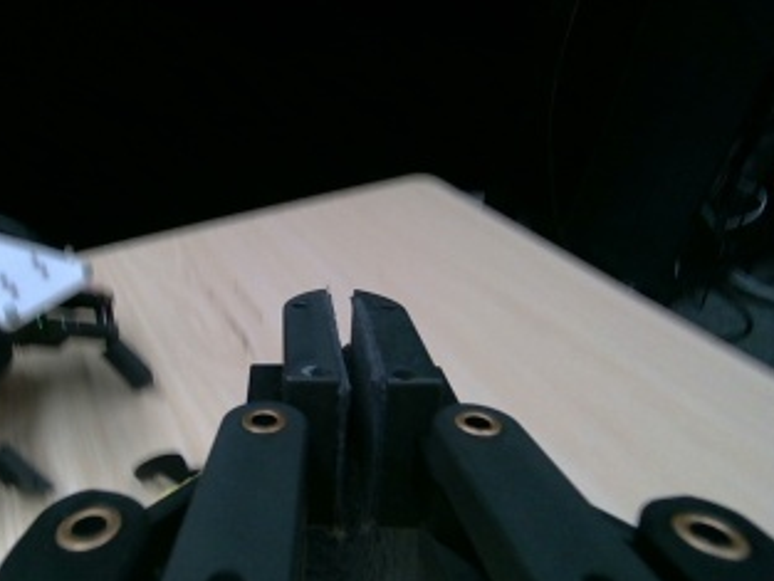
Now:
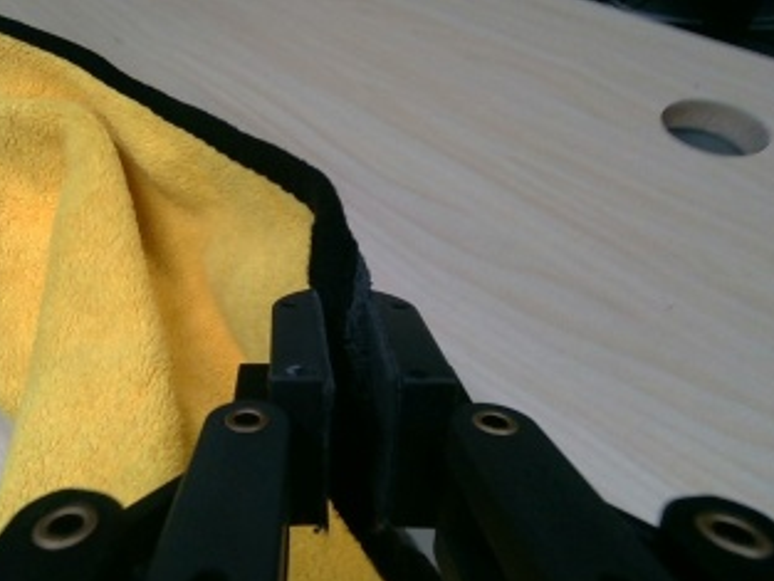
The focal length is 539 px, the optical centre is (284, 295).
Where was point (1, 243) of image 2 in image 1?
hidden
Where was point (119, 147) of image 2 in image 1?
hidden
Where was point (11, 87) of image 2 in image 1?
hidden
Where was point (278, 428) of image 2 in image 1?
on the gripper
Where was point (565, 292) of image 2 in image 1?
out of view
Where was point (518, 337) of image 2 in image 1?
out of view
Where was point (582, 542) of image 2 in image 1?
on the gripper
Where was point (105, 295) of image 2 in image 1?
out of view
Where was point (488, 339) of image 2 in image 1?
out of view
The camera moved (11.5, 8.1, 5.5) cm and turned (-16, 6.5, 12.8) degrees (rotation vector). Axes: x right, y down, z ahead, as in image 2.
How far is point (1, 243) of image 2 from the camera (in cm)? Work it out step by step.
In image 1: hidden, so can't triangulate
Estimated depth ≈ 23.9 cm
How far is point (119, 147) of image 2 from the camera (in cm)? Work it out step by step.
In image 1: hidden, so can't triangulate
Estimated depth ≈ 23.7 cm
